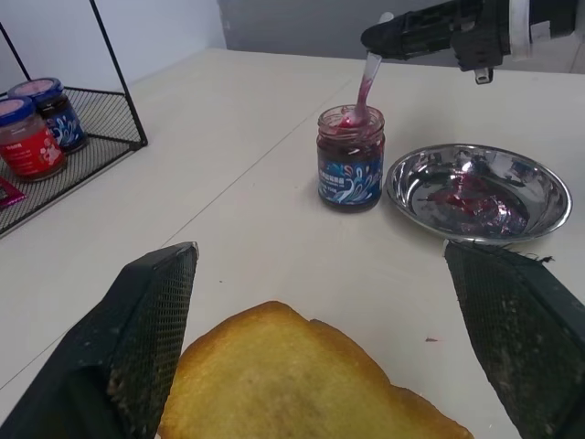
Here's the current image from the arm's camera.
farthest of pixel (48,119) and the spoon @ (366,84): Pixel (48,119)
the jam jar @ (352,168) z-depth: 28.5 centimeters
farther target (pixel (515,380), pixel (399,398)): Pixel (399,398)
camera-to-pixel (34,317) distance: 26.6 centimeters
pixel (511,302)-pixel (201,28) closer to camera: Pixel (511,302)
